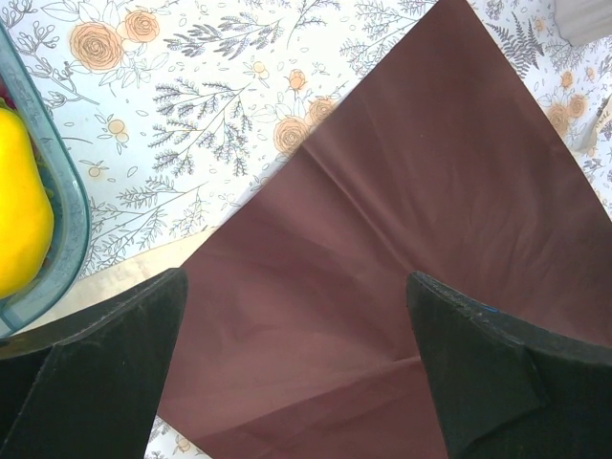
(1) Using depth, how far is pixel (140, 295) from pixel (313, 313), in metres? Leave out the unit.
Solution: 0.287
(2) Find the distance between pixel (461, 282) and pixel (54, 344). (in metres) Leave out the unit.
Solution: 0.447
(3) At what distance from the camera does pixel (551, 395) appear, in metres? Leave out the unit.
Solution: 0.064
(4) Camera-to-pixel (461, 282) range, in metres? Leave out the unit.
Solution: 0.447
